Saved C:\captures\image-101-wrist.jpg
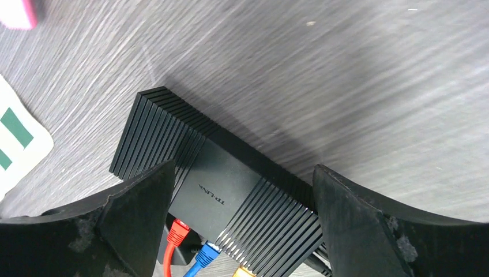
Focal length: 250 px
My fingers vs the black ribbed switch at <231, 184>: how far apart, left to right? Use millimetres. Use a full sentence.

Laterally, the black ribbed switch at <231, 184> lies away from the gripper tips by 5 millimeters to the left.

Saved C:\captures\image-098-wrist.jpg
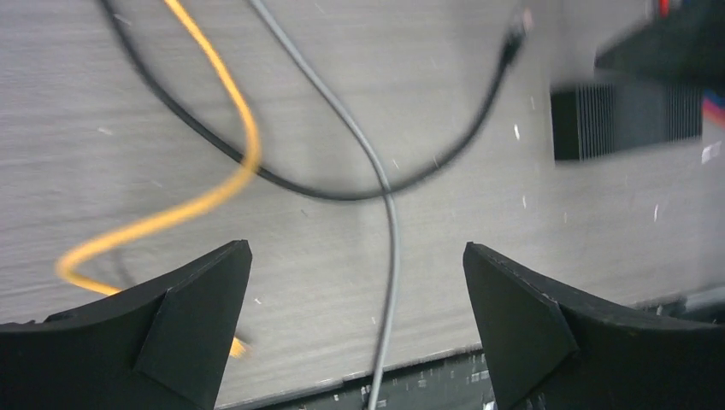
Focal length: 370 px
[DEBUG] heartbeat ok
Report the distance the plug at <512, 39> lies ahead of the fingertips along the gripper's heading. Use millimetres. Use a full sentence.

To be level with the plug at <512, 39>, the gripper must still advance 226 millimeters.

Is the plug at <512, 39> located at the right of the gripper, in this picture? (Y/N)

Y

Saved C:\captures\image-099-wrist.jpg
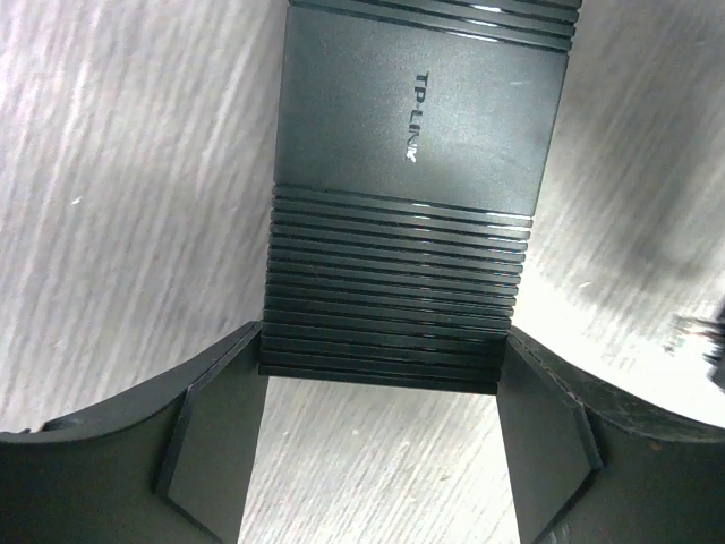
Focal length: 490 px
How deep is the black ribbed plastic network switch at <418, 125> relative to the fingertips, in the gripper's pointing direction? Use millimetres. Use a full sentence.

The approach depth from the fingertips to the black ribbed plastic network switch at <418, 125> is about 18 millimeters.

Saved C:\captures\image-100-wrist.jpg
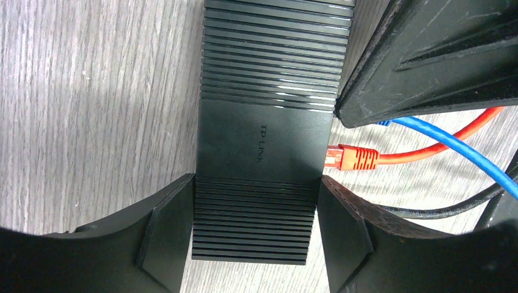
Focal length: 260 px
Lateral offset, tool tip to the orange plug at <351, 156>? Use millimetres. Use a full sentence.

The lateral offset of the orange plug at <351, 156> from the gripper fingertips is 54 millimeters to the right.

